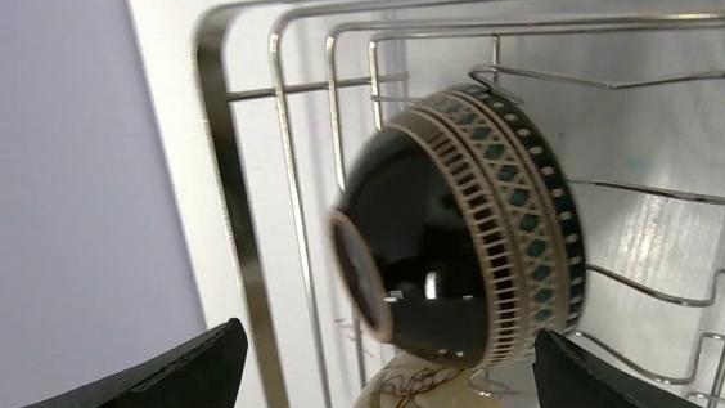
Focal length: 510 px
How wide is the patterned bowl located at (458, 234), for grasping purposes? 8.6 centimeters
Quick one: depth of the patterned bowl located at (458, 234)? 15.2 centimeters
